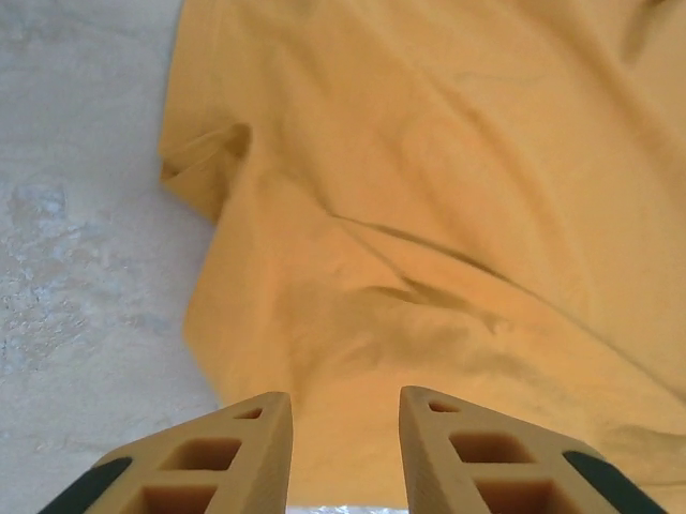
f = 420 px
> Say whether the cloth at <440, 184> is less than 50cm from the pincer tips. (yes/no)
Yes.
